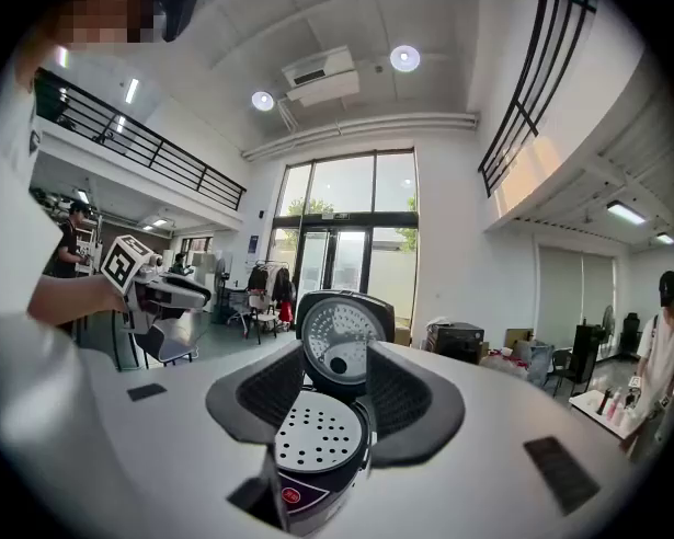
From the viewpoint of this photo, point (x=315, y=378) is 16.9 in away.
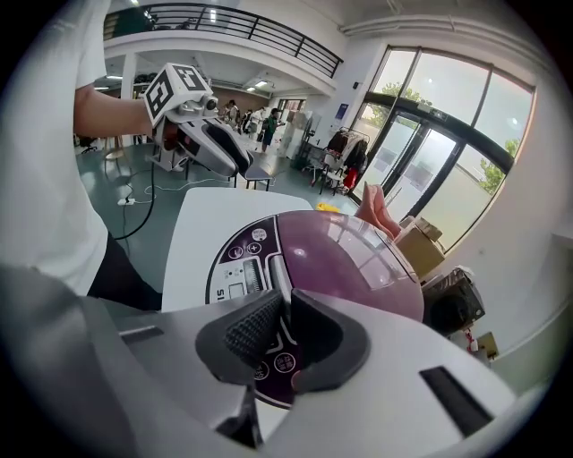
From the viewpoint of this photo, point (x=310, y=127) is 133.4 in away.
